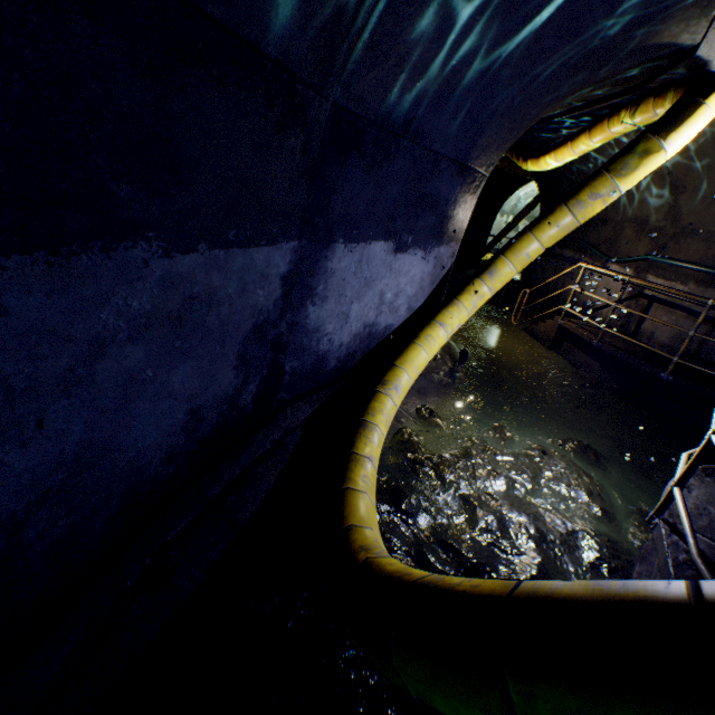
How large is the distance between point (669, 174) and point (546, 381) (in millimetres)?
4542

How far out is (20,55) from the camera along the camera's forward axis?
98cm

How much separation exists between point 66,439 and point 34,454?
0.43 ft

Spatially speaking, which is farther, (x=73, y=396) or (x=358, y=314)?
(x=358, y=314)

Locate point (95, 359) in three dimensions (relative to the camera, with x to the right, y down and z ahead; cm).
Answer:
(-113, 1, 154)

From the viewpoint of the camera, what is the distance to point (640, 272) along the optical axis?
780 cm

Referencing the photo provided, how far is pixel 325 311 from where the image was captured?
3502mm

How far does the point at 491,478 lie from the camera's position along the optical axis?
383 centimetres

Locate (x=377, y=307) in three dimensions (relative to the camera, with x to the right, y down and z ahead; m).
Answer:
(0.23, -0.59, 4.27)

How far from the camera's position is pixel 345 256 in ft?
11.1

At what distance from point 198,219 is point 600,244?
1029cm

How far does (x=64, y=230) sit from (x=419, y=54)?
109 inches

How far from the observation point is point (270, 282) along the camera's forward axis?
2.65 m

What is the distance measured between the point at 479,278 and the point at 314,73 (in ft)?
11.2

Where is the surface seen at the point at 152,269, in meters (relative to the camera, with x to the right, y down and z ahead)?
(-0.97, -0.41, 1.68)

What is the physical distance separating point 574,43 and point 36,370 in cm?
497

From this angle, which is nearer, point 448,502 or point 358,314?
point 448,502

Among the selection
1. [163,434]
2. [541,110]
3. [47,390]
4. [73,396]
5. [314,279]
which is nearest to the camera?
[47,390]

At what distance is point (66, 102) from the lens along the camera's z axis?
3.69 ft

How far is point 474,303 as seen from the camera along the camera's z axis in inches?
191

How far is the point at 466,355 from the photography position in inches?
239

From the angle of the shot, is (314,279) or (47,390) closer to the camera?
(47,390)

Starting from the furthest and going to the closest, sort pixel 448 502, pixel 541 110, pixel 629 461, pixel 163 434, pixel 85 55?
pixel 629 461 → pixel 541 110 → pixel 448 502 → pixel 163 434 → pixel 85 55
